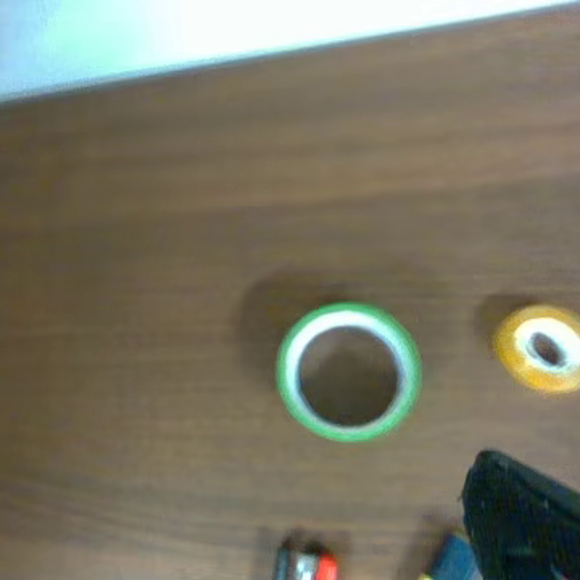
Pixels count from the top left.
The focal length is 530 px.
1. Imagine looking back at the camera from the far side of the scene. Would the yellow tape roll near [550, 352] be on your left or right compared to the green tape roll near [350, 314]?
Left.
2. Sweeping the green tape roll near [350, 314] farther from the yellow tape roll near [550, 352]: fingers go on which side of the green tape roll near [350, 314], left or right, in the camera view?
Right.
